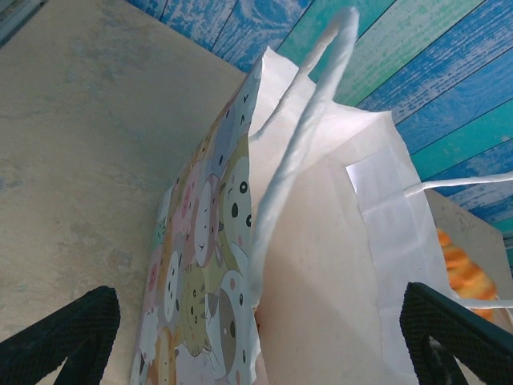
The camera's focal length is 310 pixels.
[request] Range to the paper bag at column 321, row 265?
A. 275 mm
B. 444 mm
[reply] A
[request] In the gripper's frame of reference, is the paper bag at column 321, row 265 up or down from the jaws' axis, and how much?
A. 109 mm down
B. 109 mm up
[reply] A
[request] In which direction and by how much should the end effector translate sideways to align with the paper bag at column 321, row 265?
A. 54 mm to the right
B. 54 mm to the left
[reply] A
